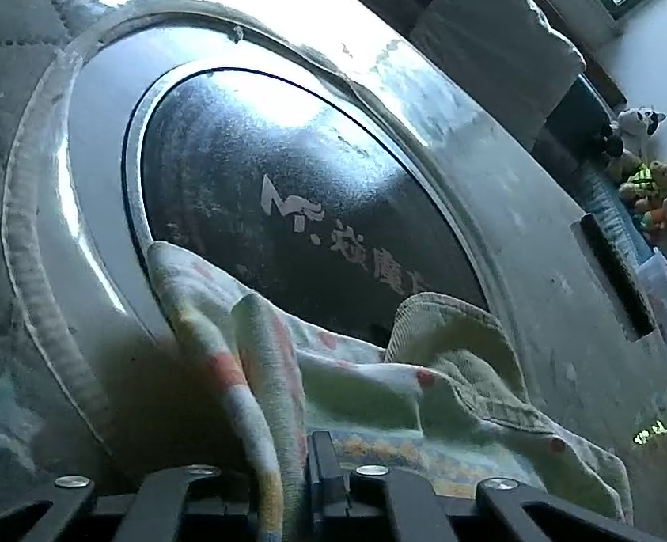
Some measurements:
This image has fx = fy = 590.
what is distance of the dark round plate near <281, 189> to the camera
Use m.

0.263 m

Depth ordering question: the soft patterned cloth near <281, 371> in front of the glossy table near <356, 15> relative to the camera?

yes

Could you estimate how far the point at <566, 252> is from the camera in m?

0.553 m

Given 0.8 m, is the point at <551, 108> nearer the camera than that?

no

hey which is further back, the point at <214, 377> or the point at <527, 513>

the point at <214, 377>

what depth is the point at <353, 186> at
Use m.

0.312 m

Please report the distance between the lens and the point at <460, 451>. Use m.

0.205 m

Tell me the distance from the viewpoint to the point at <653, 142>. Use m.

2.140 m

